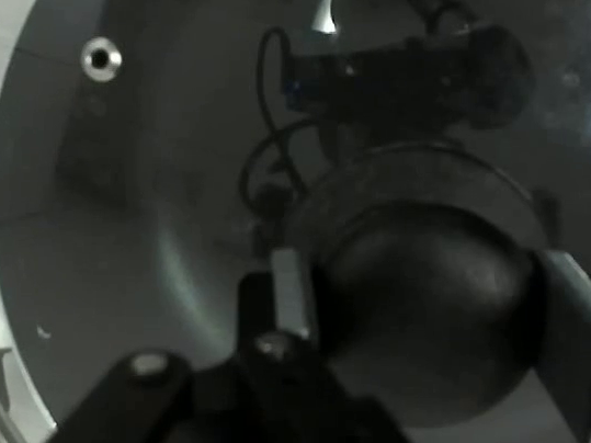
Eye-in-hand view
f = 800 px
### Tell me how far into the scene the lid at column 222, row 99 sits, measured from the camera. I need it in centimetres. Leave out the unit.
20.9

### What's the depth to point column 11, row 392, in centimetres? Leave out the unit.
23.1

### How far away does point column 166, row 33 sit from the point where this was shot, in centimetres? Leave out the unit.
20.7

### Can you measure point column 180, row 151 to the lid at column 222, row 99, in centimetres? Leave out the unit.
1.8

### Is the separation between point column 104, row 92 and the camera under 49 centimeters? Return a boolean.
True

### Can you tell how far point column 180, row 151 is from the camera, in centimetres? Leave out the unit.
21.4

